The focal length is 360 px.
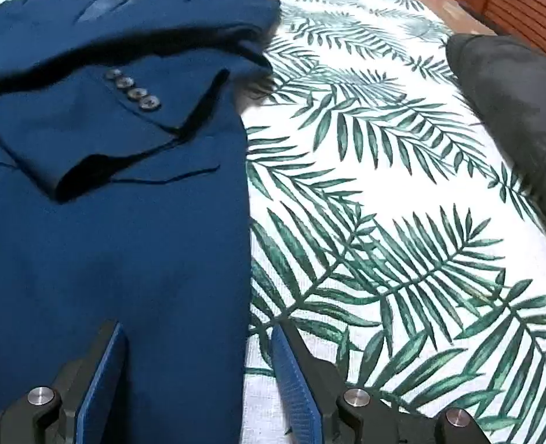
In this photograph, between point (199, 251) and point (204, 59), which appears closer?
point (199, 251)

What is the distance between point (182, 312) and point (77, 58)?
209 mm

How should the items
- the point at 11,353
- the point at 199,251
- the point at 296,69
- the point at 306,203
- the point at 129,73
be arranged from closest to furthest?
1. the point at 11,353
2. the point at 199,251
3. the point at 306,203
4. the point at 129,73
5. the point at 296,69

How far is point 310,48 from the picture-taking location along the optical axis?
0.347 metres

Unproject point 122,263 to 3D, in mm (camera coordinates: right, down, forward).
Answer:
(-58, 16, 129)

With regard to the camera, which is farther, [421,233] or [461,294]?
[421,233]

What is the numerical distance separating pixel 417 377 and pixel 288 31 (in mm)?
384

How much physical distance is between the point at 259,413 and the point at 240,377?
14 mm

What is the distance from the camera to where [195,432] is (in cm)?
9.7

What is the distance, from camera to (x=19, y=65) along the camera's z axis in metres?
0.188

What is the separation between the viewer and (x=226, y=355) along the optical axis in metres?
0.117

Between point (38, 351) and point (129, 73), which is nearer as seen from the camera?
point (38, 351)

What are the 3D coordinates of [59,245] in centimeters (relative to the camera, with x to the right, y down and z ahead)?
(-8.7, 0.9, 12.7)

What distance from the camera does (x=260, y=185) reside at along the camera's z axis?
182 millimetres

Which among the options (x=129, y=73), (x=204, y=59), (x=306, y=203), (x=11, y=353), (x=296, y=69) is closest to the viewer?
(x=11, y=353)

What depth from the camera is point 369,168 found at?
216 millimetres

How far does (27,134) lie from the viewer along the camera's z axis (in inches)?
6.30

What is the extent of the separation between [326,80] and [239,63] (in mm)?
80

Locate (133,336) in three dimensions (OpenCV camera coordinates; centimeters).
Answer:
(-4.7, 4.0, 11.2)

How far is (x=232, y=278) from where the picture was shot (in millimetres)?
137

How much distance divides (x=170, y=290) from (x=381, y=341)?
0.279 ft

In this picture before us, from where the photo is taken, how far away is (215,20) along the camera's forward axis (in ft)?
0.926

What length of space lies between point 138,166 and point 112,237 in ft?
0.150
